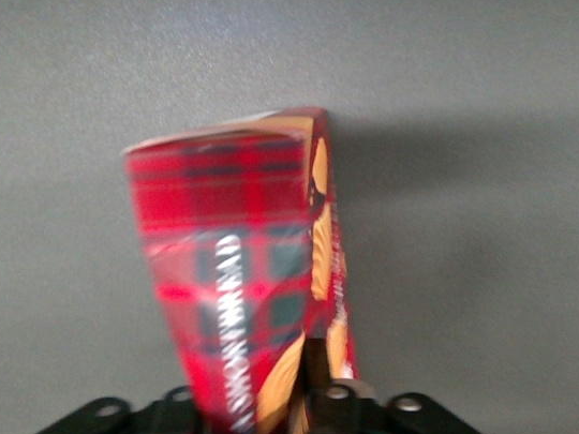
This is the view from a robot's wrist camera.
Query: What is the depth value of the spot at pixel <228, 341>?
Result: The camera is 9.5 cm from the spot at pixel <228, 341>.
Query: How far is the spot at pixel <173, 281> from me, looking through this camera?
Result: It's 9.3 cm away.
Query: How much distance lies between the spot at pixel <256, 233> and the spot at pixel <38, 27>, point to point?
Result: Roughly 16.5 cm.
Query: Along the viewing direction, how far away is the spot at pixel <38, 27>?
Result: Roughly 18.5 cm.
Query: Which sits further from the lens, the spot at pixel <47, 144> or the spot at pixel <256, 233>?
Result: I'd go with the spot at pixel <47, 144>.
